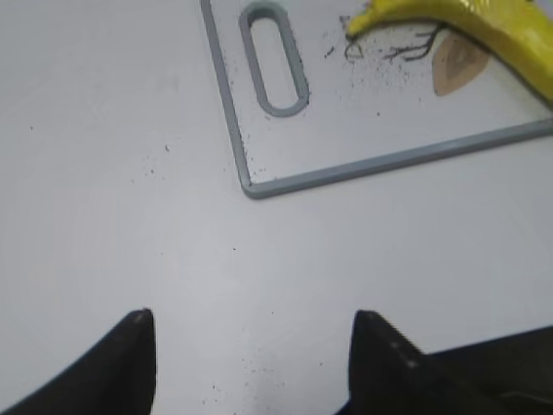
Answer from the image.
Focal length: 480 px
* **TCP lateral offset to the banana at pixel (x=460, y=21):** Right by 16.2 cm
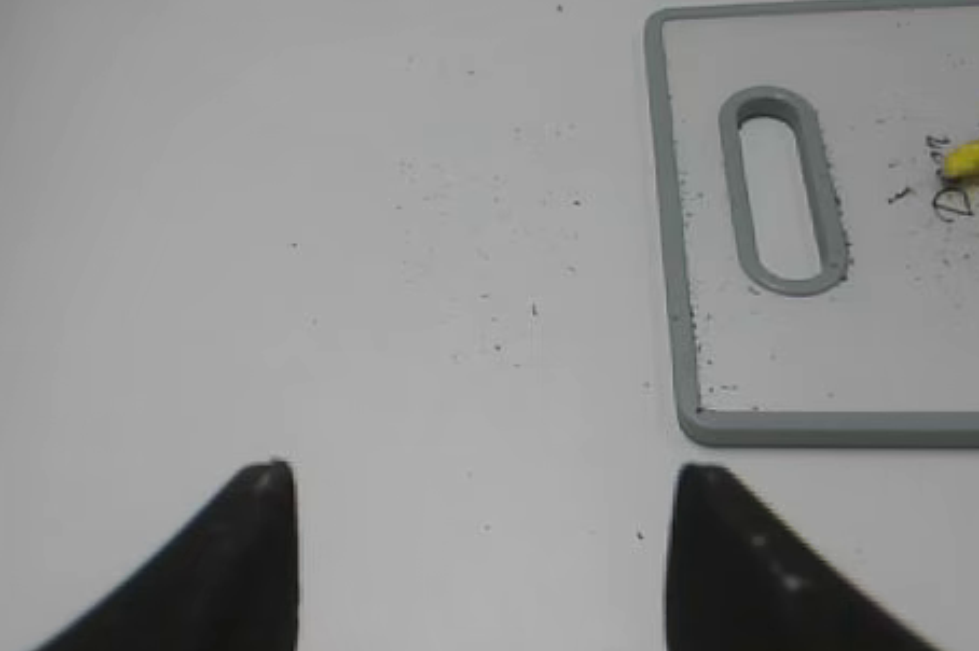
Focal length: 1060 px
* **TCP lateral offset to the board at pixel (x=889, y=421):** Right by 14.0 cm
